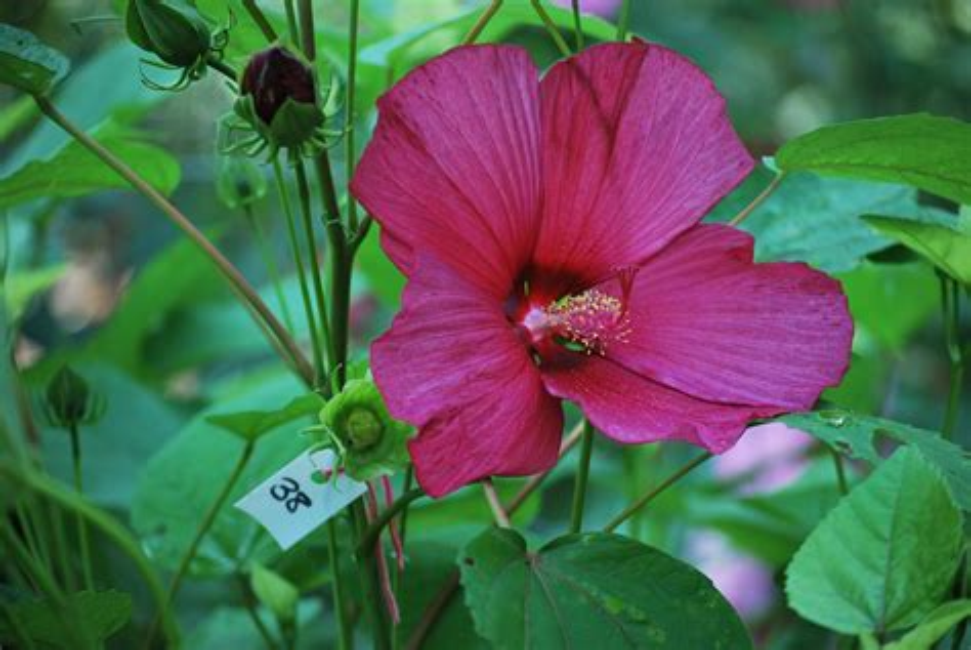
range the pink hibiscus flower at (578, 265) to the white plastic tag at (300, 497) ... 11.7 cm
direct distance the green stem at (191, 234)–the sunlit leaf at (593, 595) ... 16.8 cm
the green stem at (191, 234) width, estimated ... 0.3 cm
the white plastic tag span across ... 2.0 cm
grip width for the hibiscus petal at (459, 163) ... 6.2 cm
